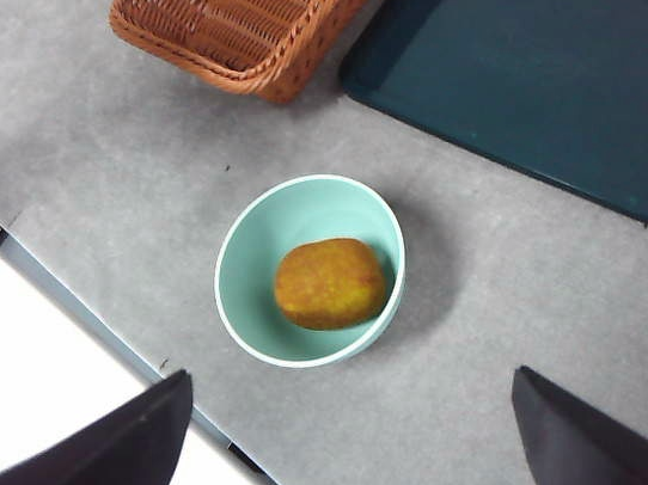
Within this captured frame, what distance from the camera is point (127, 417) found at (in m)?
0.10

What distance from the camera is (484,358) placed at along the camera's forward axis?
12.49 inches

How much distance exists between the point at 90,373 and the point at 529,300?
0.32m

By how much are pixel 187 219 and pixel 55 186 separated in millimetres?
151

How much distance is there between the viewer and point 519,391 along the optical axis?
4.48 inches

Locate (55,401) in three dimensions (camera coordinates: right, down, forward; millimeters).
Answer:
(-200, 119, 412)

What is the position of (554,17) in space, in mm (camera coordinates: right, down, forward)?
(166, -162, 386)

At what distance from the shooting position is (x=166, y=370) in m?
0.39

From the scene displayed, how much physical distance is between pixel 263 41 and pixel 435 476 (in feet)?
1.22

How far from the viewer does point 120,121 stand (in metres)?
0.51

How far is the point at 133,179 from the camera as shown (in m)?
0.47

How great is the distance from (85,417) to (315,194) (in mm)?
233

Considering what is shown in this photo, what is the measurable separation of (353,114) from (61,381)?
30.1 cm

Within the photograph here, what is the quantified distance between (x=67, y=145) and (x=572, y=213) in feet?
1.45

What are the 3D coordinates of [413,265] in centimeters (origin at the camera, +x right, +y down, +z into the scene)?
(6.0, 1.6, 35.7)

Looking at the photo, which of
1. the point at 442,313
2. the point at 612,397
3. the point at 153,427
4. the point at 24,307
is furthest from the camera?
the point at 24,307

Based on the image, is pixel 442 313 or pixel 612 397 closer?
pixel 612 397

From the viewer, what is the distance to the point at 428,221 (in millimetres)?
365

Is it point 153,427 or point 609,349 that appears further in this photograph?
point 609,349

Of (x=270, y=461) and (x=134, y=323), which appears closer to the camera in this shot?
(x=270, y=461)

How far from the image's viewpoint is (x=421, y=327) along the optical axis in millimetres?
339

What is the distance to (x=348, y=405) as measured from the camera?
33.6cm

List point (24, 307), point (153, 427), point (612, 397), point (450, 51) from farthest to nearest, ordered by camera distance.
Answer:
point (24, 307) > point (450, 51) > point (612, 397) > point (153, 427)
